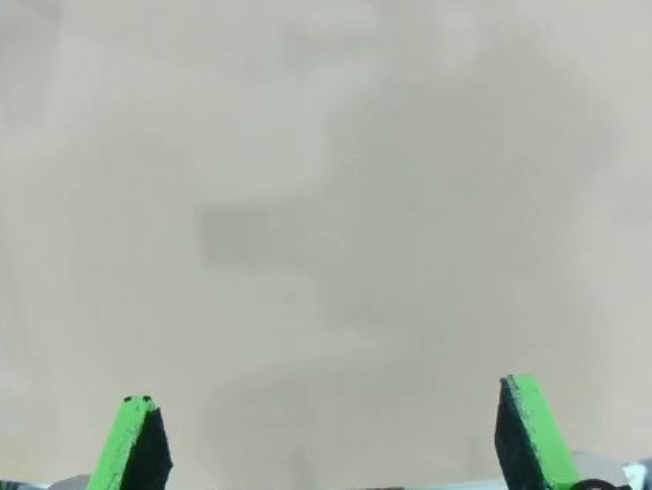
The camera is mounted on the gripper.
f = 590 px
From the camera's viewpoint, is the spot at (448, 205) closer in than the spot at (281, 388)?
Yes
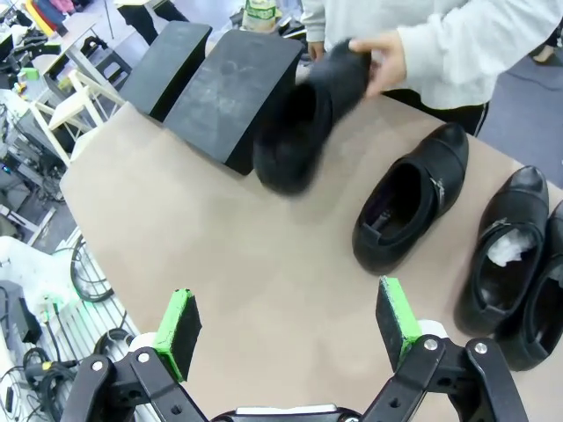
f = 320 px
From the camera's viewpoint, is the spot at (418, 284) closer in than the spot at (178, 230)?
Yes
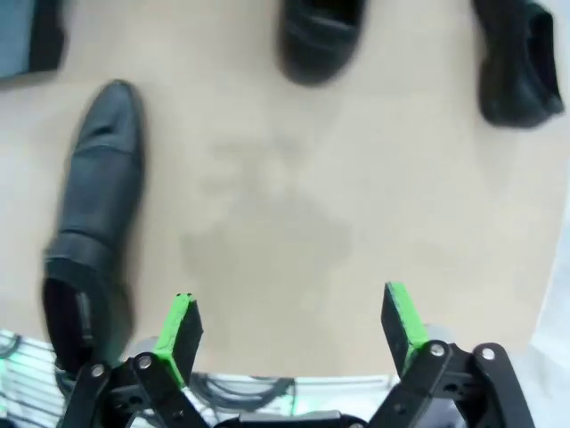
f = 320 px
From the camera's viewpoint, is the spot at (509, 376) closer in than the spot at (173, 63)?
Yes
